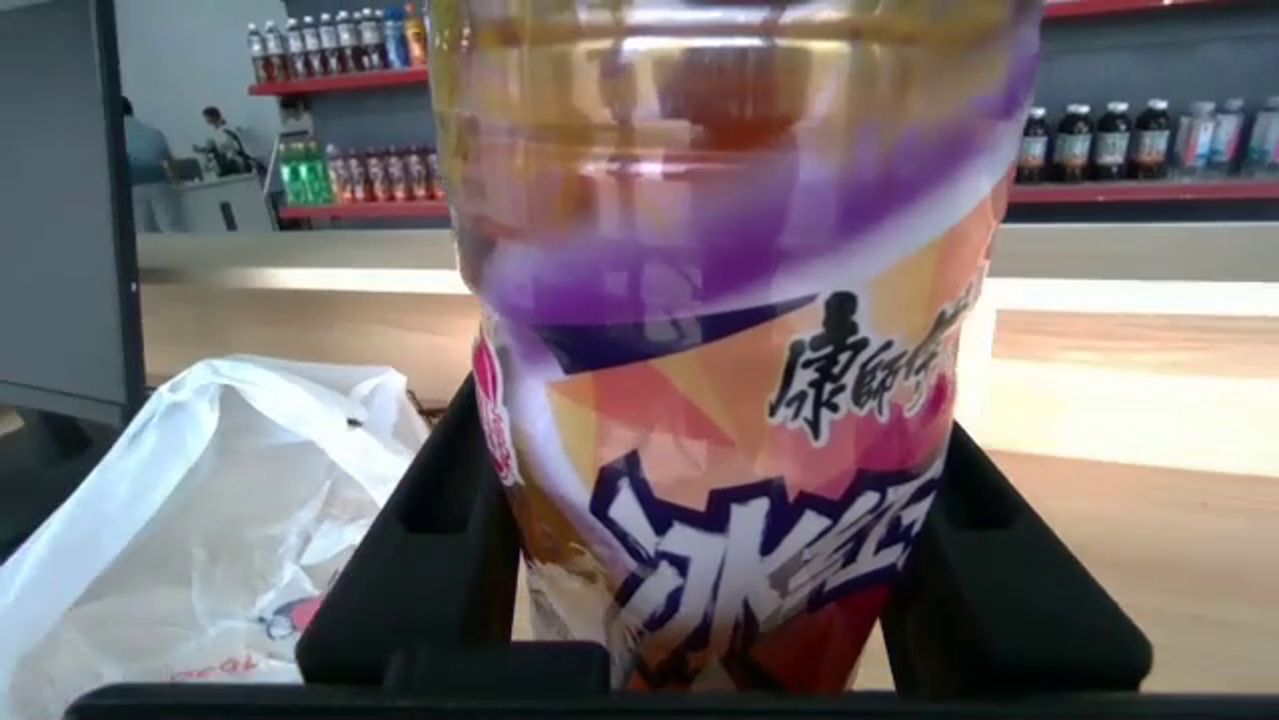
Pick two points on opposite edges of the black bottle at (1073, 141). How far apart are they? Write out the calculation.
True size ≈ 17.2 cm
Endpoints: (1068, 180), (1078, 105)
Apparent size = √((1078 - 1068)² + (180 - 105)²) = 76 px
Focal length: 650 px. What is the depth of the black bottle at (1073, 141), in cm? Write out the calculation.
Depth = focal length · true size / apparent size = 650 · 17.2 / 76 = 147.1 cm
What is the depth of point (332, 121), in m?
1.989
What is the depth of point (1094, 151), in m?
1.456
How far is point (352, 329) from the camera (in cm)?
61.3
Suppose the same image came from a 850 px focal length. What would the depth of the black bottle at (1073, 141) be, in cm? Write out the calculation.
Depth = focal length · true size / apparent size = 850 · 17.2 / 76 = 192.4 cm
